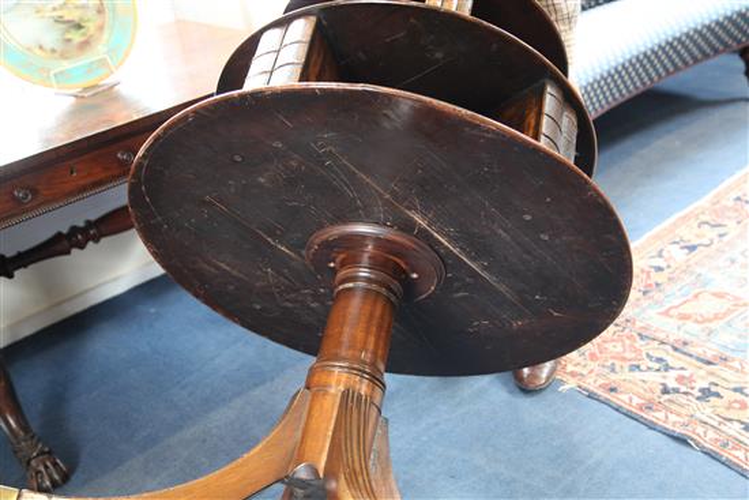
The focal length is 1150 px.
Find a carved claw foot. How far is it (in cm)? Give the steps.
Position in the image: (40, 465)
Edge pixels: (21, 440), (57, 487)
Size in pixels = √((57 − 21)² + (487 − 440)²) = 59 px
Real size ≈ 9.0 cm
Depth = focal length × real size ÷ size in pixels = 1150 × 9.0 ÷ 59 = 175.4 cm
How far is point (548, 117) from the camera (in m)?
1.155
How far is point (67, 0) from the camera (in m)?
1.661
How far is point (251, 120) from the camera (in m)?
1.050
